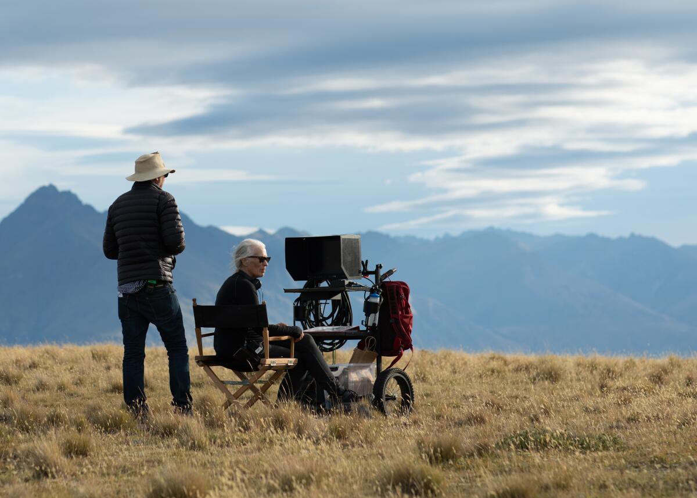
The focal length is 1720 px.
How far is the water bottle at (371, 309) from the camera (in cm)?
1734.4
